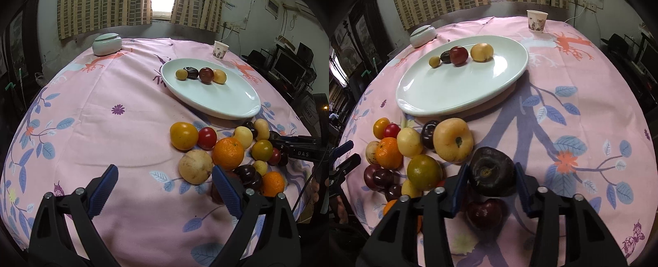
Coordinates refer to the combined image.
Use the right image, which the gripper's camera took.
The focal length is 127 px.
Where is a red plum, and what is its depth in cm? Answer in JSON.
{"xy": [458, 55], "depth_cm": 20.2}
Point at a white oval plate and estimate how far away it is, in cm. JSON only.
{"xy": [452, 90], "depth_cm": 19.0}
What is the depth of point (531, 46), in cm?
24.5
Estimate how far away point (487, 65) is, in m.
0.211
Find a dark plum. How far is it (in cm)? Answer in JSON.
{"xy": [491, 174], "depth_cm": 10.6}
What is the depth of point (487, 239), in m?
0.093
